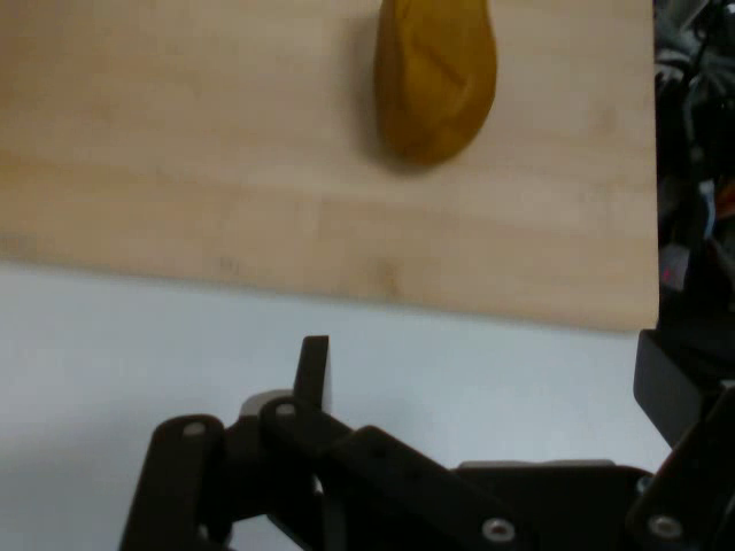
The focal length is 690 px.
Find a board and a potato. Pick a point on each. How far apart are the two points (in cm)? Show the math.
Board: at (230, 173), depth ≈ 32.3 cm
Potato: at (435, 79), depth ≈ 29.5 cm
Gap across the image ≈ 9.9 cm
Depth gap = 32.3 - 29.5 = 2.8 cm
Distance = √(gap across the image² + depth gap²) = √(9.9² + 2.8²) = 10.3 cm
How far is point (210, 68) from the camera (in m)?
0.33
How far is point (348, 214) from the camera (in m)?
0.33
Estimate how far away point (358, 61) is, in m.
0.34
